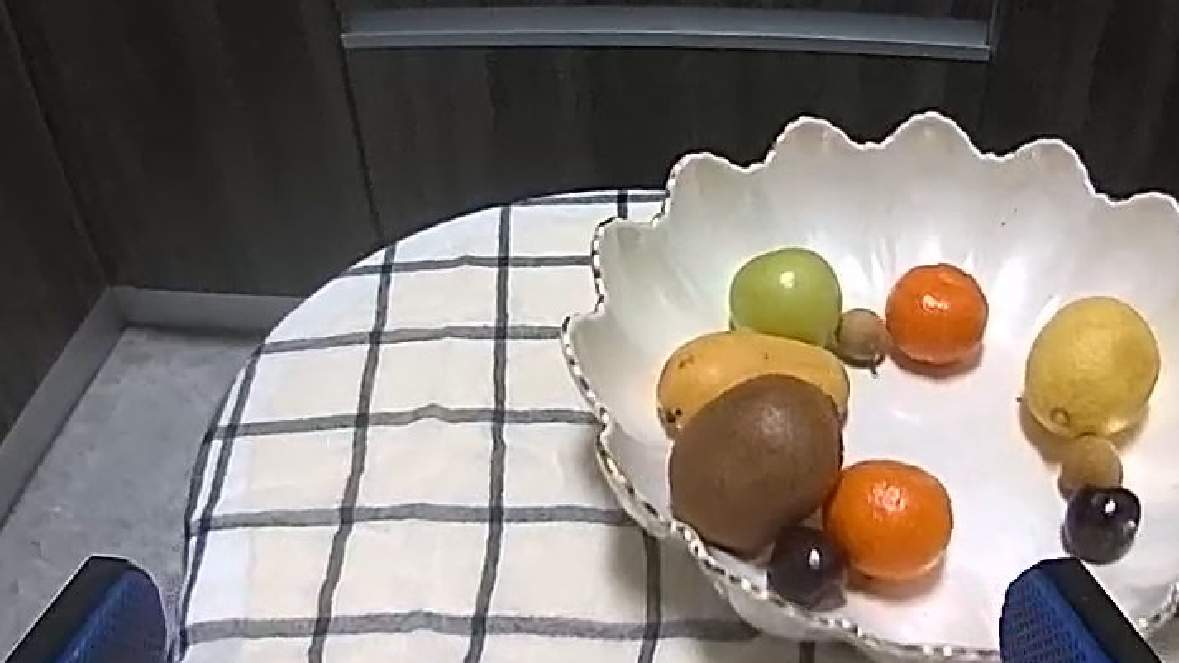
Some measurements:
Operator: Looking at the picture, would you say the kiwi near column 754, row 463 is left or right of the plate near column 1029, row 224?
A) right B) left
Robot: B
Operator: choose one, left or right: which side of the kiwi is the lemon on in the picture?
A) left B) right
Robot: B
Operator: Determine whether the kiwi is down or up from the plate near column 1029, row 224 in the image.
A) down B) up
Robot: A
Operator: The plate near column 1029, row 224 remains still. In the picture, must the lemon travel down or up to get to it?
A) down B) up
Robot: B
